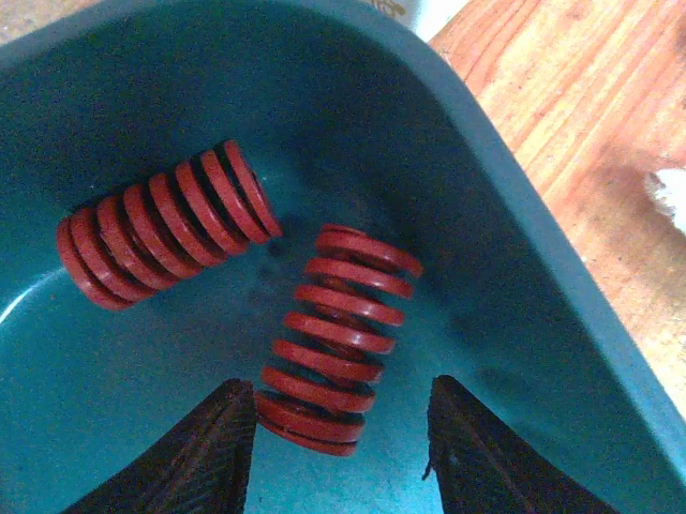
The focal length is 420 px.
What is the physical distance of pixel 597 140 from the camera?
0.437 feet

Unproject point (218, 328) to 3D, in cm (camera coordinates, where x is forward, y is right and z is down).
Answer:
(12.7, -3.7, 2.2)

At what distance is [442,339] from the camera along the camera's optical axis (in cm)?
12.1

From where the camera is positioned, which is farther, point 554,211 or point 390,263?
point 554,211

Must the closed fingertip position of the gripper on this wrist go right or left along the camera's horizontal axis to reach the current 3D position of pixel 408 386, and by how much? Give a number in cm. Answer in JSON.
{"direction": "right", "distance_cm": 1.9}

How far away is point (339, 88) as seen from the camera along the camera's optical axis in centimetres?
8.9

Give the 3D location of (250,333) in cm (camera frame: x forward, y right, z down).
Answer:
(12.6, -2.7, 2.4)

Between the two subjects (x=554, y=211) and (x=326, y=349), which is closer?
(x=326, y=349)

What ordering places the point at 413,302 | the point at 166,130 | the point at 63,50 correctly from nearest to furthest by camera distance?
1. the point at 63,50
2. the point at 166,130
3. the point at 413,302

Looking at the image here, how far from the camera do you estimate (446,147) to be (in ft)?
0.243

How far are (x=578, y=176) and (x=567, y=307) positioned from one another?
0.284ft

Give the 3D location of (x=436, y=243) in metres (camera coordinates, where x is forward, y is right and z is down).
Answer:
(0.102, 0.024, -0.003)

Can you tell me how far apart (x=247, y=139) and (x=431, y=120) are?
0.198 ft

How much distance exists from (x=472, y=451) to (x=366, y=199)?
7.7 centimetres

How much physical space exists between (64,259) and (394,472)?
10.5 cm

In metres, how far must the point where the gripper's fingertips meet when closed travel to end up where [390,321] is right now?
0.021

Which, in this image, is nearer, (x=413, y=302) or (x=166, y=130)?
(x=166, y=130)

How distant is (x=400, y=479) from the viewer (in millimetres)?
118

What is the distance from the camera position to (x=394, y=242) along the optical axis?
125 mm

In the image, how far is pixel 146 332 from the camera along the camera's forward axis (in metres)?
0.127

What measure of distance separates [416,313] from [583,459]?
5.4 cm

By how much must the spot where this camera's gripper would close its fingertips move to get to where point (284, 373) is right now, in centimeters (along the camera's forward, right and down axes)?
(0.7, -1.4, -0.4)

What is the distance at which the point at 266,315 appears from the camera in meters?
0.126

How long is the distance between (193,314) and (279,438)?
4.5 cm

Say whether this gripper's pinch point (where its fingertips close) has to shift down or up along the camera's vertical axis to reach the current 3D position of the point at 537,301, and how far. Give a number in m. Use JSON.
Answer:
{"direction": "up", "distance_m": 0.025}

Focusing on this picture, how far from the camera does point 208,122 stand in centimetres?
10.5

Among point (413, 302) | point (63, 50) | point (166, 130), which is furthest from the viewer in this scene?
point (413, 302)
